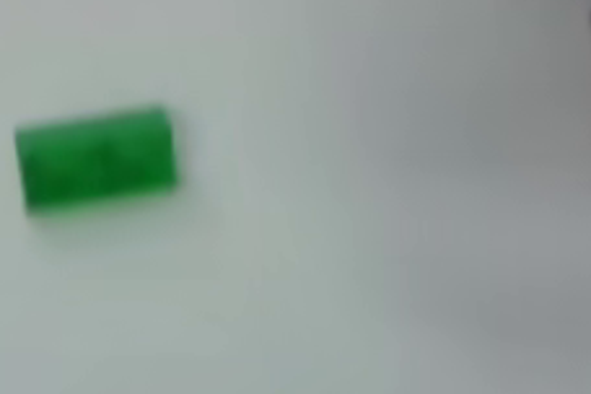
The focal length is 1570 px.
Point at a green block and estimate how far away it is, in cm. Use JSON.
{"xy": [117, 154], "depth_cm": 31.4}
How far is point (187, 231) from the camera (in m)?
0.32
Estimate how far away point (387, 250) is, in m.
0.31
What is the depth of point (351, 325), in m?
0.31
